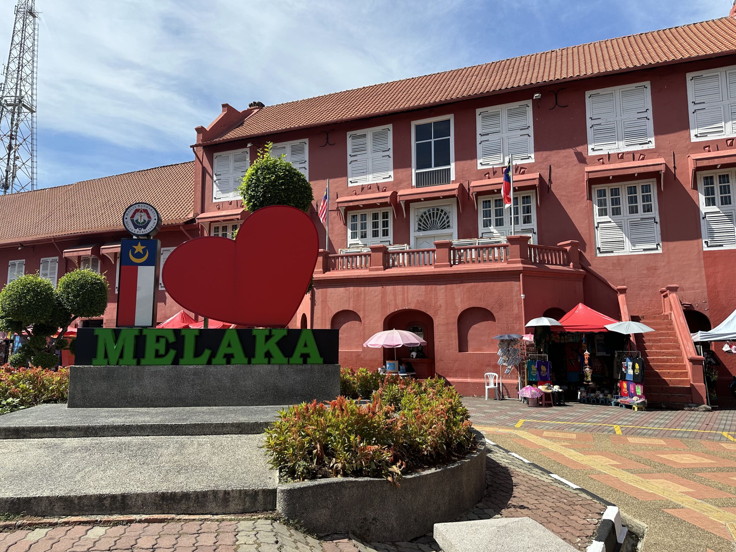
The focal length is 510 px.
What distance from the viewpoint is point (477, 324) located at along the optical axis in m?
17.0

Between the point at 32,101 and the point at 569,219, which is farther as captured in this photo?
the point at 32,101

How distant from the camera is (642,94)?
18.2 metres

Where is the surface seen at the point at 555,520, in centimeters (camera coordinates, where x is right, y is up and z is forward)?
(192, -250, 521)

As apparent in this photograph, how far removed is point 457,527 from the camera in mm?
4172

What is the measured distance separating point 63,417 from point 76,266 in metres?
22.2

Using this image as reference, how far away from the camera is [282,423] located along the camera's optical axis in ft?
17.3

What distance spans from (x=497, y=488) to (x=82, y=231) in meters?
25.9

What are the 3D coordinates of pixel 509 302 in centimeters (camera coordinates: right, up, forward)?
(460, -84, 1652)

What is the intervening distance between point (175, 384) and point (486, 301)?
11.2m

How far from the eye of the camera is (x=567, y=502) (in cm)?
572

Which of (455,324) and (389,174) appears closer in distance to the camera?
(455,324)

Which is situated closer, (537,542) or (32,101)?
(537,542)

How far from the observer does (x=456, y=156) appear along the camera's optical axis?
20.2 metres

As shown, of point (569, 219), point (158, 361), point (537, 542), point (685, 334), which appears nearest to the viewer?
point (537, 542)

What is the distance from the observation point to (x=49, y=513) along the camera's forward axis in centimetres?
425

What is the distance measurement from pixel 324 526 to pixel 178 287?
17.6 feet

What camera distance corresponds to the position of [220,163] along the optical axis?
78.9 feet

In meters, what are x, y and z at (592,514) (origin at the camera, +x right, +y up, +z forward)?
(2.36, -2.52, 5.38)

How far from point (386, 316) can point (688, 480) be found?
1150cm

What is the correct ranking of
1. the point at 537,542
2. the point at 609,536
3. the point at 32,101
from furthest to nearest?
the point at 32,101
the point at 609,536
the point at 537,542

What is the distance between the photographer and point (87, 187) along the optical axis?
30078mm

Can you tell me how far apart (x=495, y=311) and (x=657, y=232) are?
21.2 feet
